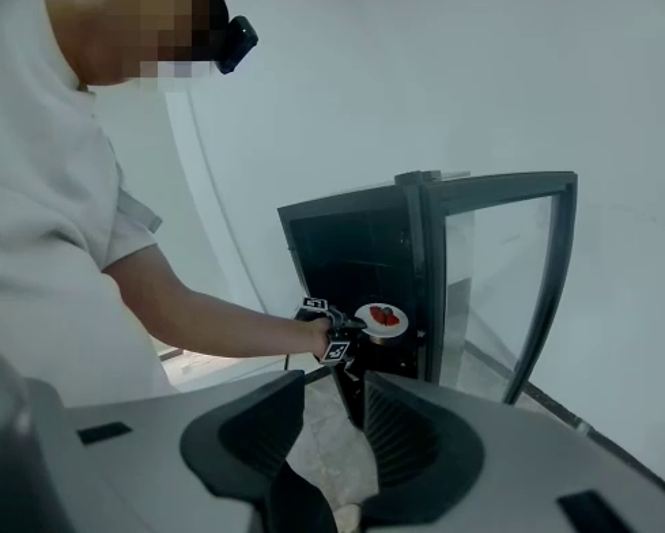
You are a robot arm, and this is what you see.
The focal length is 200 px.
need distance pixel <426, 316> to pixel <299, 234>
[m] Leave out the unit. 0.360
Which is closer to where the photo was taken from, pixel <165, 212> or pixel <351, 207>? pixel <351, 207>
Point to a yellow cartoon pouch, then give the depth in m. Yellow cartoon pouch not visible
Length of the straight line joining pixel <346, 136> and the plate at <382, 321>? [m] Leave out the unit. 0.814
